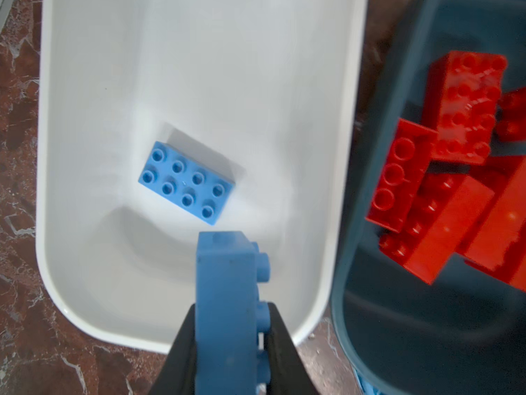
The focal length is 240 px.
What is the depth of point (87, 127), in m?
0.153
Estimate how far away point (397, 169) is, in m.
0.152
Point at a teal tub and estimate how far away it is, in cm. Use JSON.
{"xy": [408, 338], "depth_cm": 16.2}
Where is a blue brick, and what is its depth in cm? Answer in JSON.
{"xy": [226, 265], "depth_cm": 7.2}
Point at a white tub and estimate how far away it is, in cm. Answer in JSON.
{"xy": [69, 229], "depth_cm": 14.7}
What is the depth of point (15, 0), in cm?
19.5
